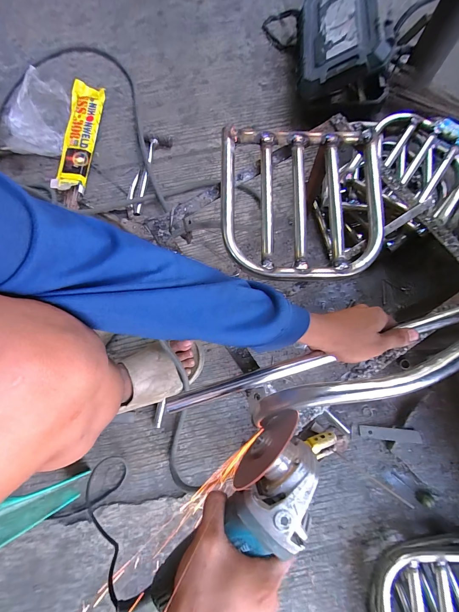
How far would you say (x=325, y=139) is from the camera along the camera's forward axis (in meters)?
0.440

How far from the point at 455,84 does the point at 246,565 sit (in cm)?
127.9

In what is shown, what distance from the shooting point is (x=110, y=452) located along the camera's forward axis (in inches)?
24.34

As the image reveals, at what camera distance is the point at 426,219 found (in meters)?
0.428

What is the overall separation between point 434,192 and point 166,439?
863 mm

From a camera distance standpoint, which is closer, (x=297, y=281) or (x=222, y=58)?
(x=297, y=281)

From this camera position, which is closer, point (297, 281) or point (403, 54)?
point (297, 281)

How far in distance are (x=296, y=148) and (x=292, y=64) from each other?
64.7cm

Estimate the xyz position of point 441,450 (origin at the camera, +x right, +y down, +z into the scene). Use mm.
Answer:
(449, 306, 591)

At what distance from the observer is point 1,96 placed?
0.868m

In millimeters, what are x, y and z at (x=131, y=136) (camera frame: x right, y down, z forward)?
(-286, -493, 810)

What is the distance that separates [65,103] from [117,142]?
176mm

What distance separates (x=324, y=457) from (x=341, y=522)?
130mm

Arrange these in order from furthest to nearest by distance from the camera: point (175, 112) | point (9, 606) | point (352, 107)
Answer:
point (175, 112), point (352, 107), point (9, 606)

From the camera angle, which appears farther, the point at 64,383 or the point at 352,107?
the point at 352,107

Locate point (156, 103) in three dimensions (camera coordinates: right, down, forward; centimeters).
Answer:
(-22.4, -61.8, 85.2)

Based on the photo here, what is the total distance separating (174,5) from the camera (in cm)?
94.3

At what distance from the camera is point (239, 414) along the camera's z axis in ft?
2.094

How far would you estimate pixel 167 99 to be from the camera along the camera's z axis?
33.78 inches

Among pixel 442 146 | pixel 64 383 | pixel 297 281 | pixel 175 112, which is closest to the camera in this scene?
pixel 64 383

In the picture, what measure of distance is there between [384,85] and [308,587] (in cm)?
121.6

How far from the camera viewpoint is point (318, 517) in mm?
587

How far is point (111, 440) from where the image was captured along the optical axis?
62.5 cm
